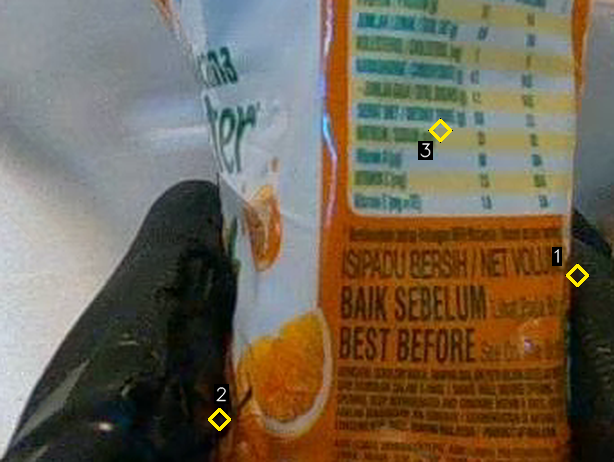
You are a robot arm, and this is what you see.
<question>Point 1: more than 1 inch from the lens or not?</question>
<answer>yep</answer>
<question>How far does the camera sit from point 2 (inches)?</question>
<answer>2.6 inches</answer>
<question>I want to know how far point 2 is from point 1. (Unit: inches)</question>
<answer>1.4 inches</answer>
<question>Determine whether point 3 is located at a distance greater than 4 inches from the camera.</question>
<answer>nope</answer>
